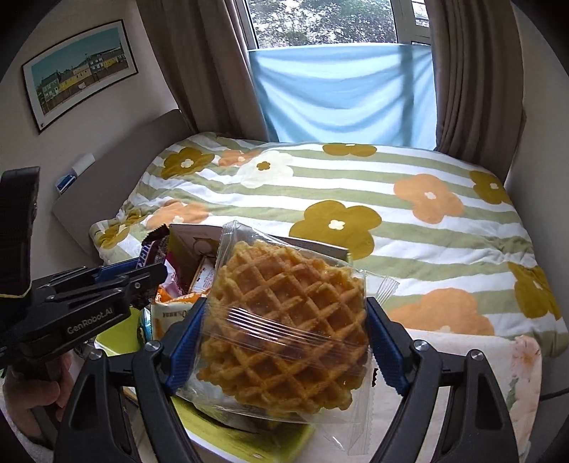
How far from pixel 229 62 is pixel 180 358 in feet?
4.280

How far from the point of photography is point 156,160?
3.299 feet

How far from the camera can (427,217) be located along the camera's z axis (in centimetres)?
59.4

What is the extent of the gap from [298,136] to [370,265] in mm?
1056

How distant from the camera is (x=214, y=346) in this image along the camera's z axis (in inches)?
3.19

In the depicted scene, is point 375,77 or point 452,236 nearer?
point 452,236

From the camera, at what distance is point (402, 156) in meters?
0.801

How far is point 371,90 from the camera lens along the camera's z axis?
0.905 m

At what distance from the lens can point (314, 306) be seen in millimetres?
92

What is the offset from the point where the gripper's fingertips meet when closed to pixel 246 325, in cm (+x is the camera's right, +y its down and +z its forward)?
(-1.7, -0.2, -4.3)

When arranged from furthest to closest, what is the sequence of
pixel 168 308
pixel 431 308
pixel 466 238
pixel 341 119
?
1. pixel 341 119
2. pixel 466 238
3. pixel 431 308
4. pixel 168 308

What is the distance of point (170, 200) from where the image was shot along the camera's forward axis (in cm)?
83.3

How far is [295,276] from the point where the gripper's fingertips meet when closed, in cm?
3.7

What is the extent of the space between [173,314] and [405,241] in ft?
1.962

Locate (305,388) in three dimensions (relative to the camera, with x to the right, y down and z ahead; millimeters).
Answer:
(9, 61, 76)

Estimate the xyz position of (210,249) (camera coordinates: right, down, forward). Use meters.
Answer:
(-0.116, 0.010, 0.331)

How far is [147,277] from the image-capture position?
15.4cm

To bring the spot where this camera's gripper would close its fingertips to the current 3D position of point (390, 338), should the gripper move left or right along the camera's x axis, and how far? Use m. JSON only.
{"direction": "right", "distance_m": 0.042}

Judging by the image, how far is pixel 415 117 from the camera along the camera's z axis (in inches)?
35.91

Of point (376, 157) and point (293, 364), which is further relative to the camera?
point (376, 157)

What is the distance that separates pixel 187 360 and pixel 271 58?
139.0 centimetres

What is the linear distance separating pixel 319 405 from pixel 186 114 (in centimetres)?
153.9

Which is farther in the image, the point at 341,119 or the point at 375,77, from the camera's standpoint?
the point at 341,119

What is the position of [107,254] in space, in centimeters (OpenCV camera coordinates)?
(-68.7, 4.3, 64.1)

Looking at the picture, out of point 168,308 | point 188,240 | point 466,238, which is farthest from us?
point 466,238

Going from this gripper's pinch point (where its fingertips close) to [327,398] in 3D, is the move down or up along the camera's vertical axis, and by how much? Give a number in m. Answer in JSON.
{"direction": "down", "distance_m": 0.031}

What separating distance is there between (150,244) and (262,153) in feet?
3.108
